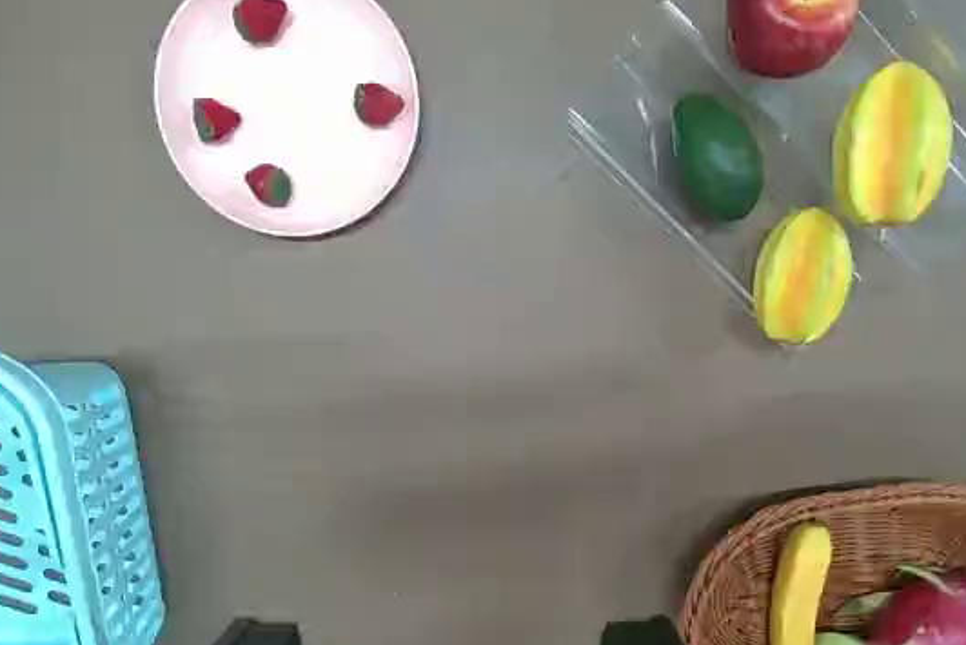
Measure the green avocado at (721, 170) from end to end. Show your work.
Real size: about 9.5 cm
Opposite edges: (699, 93), (735, 219)
Size in pixels = sqrt((735 - 699)^2 + (219 - 93)^2) = 131 px
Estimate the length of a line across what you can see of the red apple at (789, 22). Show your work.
Real size: about 7.2 cm
Opposite edges: (729, 22), (852, 22)
Size in pixels = 852 - 729 = 123 px
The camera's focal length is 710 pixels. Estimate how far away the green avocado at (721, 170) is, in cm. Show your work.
Depth = focal length * real size / size in pixels = 710 * 9.5 / 131 = 51.5 cm
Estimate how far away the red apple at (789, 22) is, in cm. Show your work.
Depth = focal length * real size / size in pixels = 710 * 7.2 / 123 = 41.6 cm
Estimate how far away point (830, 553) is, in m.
0.60
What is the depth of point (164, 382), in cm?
59.5
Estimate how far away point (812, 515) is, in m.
0.61
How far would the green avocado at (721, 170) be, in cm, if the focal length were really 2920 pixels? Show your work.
Depth = focal length * real size / size in pixels = 2920 * 9.5 / 131 = 211.8 cm
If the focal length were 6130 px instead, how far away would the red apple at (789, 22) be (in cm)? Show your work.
Depth = focal length * real size / size in pixels = 6130 * 7.2 / 123 = 358.8 cm
